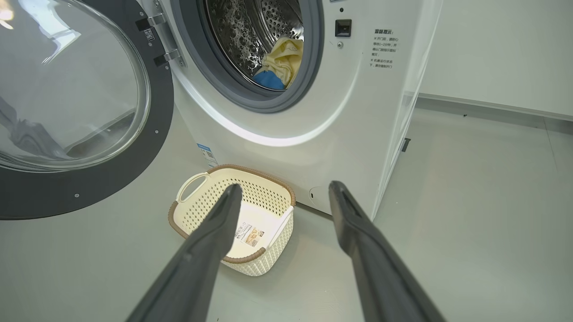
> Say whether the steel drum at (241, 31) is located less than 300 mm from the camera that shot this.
no
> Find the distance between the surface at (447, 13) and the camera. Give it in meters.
0.664 m
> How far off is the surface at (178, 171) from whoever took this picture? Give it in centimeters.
87.1 cm
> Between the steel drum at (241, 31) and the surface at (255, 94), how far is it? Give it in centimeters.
20.7 cm
